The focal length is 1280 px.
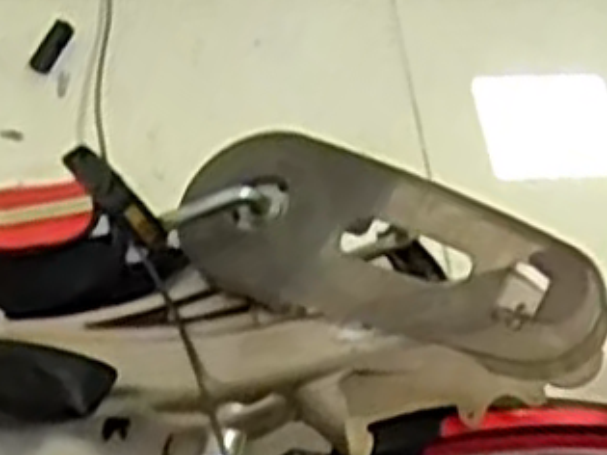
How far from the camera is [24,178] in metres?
1.192

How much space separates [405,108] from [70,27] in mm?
358

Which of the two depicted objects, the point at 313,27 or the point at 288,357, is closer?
the point at 288,357

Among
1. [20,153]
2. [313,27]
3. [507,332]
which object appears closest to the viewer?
[507,332]

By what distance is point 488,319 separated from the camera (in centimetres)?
86.3

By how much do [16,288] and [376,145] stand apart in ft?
1.416

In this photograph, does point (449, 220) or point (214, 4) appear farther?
point (214, 4)

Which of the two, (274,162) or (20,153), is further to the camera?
(20,153)

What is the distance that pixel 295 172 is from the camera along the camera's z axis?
977 mm

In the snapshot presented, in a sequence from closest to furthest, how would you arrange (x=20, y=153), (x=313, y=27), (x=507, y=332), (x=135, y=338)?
1. (x=507, y=332)
2. (x=135, y=338)
3. (x=20, y=153)
4. (x=313, y=27)

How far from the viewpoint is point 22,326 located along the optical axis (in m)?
1.034

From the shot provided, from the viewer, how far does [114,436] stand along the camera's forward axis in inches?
40.77

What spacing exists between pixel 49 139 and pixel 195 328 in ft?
1.107

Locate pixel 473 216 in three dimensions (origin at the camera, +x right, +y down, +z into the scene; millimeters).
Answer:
(121, -8, 910)

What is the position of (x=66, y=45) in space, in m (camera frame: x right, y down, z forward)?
(-0.242, -0.186, 1.315)

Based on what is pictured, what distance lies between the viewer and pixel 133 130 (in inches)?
49.67

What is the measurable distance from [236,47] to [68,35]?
0.574 feet

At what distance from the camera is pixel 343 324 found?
905 millimetres

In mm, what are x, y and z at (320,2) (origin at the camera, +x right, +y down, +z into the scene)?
(19, -244, 1387)

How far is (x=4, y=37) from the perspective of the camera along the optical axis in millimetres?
1312

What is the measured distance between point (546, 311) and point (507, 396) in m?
0.118

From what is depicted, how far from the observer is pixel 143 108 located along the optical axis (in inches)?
50.11

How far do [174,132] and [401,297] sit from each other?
44.9 centimetres
